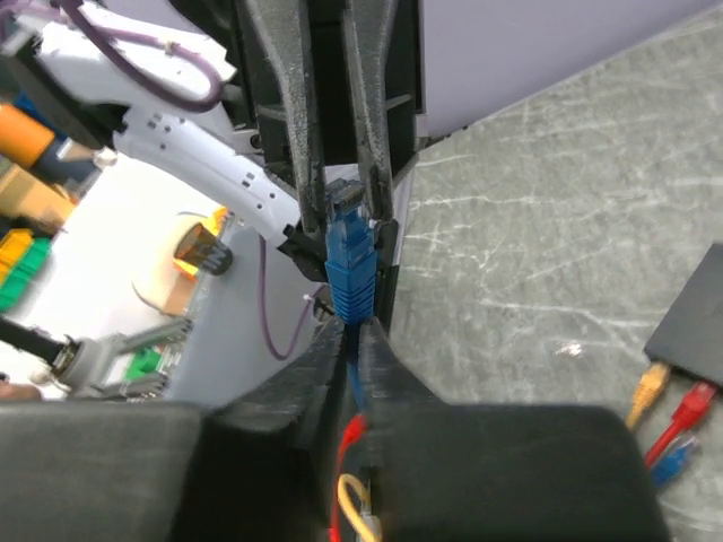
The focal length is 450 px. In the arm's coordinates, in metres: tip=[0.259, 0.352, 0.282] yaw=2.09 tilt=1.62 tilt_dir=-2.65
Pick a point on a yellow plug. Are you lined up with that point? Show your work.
Yellow plug: at (653, 381)
Going straight down, the gripper lands at: (598, 508)
Gap right in the image: about 0.066 m
Gap up in the image: about 0.068 m
Image right, in the arm's axes = (cos(yaw), sin(yaw)) = (cos(2.09), sin(2.09)) = (-0.496, 0.868)
Image up, in the arm's axes = (-sin(yaw), cos(yaw)) = (-0.868, -0.496)
Move = gap right * image right + gap up * image up = 0.066 * (-0.496, 0.868) + 0.068 * (-0.868, -0.496) = (-0.092, 0.024) m
New position = tip + move = (0.259, 0.352) + (-0.092, 0.024) = (0.167, 0.376) m
Distance to move = sqrt((-0.092)^2 + 0.024^2) = 0.095 m
Lined up (within 0.02 m)? 0.095 >= 0.02, so no
